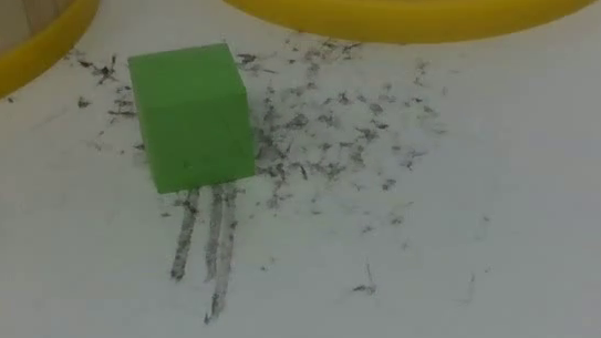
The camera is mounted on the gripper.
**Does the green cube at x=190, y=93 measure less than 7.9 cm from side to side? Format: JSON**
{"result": true}

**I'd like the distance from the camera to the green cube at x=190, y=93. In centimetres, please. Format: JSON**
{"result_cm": 32}

